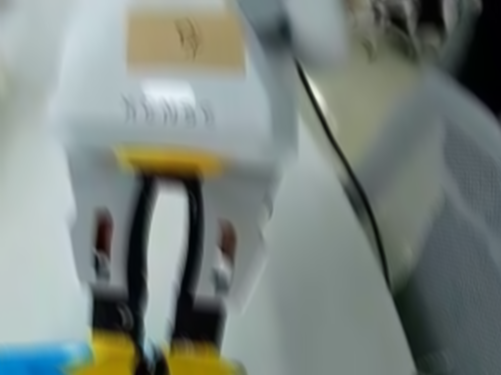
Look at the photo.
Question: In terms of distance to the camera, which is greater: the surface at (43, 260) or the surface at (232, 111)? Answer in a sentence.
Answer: Between the surface at (43, 260) and the surface at (232, 111), the one lying at greater depth is the surface at (43, 260).

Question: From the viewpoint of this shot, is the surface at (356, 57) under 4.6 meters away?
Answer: yes

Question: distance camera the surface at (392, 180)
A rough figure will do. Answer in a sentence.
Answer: The distance between the lens and the surface at (392, 180) is 0.35 meters.

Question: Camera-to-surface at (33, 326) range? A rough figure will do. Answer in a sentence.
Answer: The distance from the camera to the surface at (33, 326) is 0.26 meters.

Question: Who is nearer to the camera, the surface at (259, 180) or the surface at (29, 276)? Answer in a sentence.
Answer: The nearer to the camera, of the surface at (259, 180) and the surface at (29, 276), is the surface at (259, 180).

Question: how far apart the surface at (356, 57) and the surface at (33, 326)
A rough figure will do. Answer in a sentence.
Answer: The distance from the surface at (356, 57) to the surface at (33, 326) is 2.19 meters.

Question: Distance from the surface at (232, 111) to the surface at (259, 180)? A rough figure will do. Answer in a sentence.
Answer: The straight-line distance between the surface at (259, 180) and the surface at (232, 111) is 0.07 meters.

